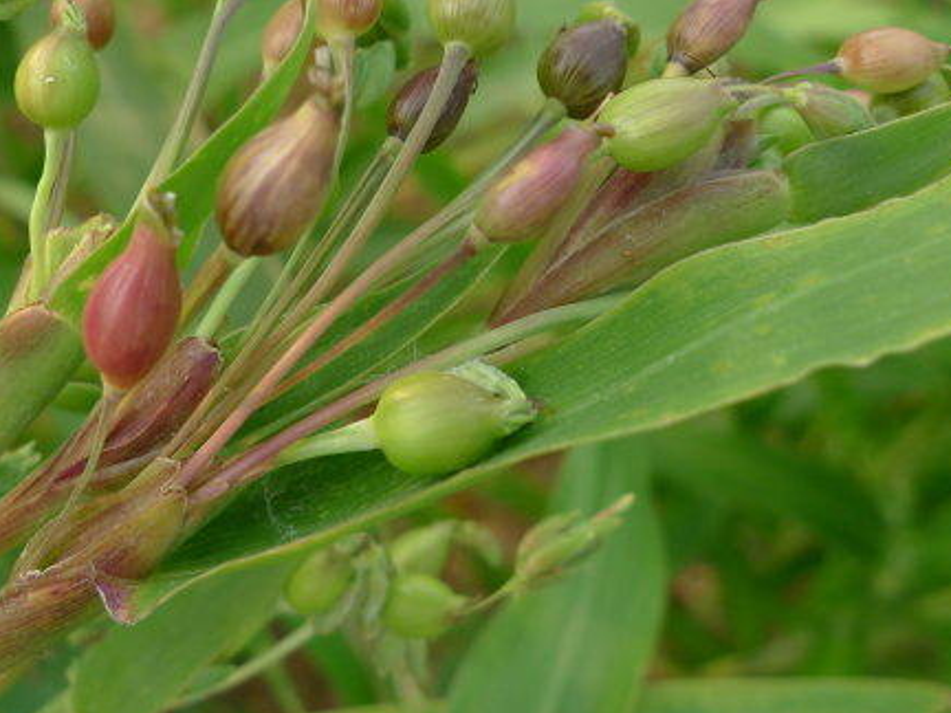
Give an estimate of the overall length of the brown seed pod at column 278, row 181. No need to be exact. Use a full sentence. The estimate for the length of the brown seed pod at column 278, row 181 is 1 cm.
